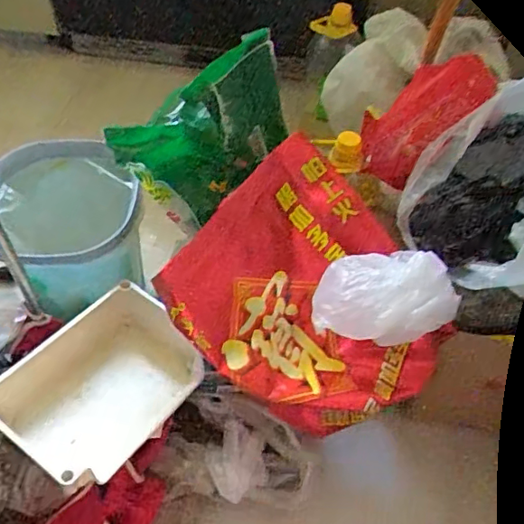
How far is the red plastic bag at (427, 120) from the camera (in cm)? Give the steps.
Endpoints: (476, 55), (364, 171)
Physical size ≈ 27.0 cm
Size in pixels = sqrt((476 - 364)^2 + (171 - 55)^2) = 161 px
Focal length ≈ 560 px
Depth = focal length * physical size / size in pixels = 560 * 27.0 / 161 = 93.9 cm
